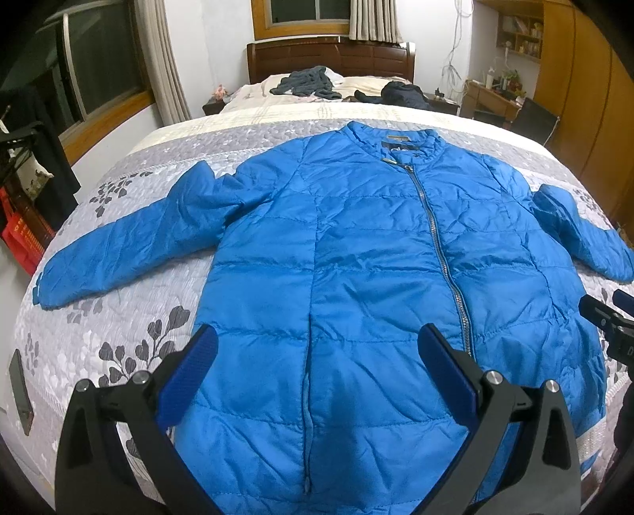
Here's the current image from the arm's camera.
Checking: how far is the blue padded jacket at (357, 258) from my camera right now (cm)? Roughly 21.7 cm
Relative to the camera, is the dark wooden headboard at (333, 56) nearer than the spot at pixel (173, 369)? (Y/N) N
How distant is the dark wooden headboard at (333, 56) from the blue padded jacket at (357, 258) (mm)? Roughly 2707 mm
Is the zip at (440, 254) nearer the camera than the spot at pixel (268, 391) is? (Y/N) N
